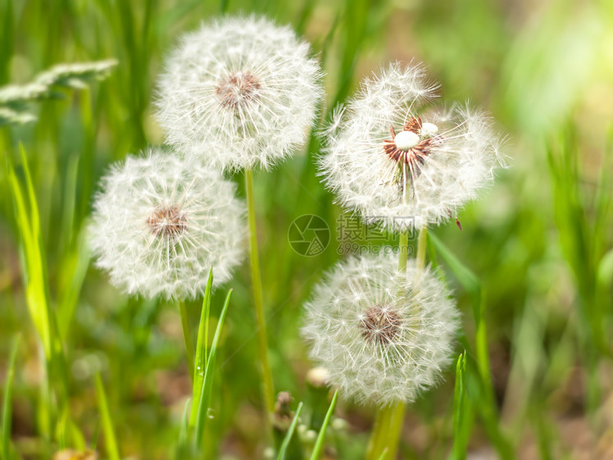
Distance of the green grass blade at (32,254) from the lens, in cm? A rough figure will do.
24cm.
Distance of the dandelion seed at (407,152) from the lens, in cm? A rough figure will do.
22cm.
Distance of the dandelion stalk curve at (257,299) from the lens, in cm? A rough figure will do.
23cm.
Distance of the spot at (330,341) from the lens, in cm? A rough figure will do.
22cm.
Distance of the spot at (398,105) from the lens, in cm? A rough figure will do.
23cm.
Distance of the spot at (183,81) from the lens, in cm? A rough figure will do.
24cm.
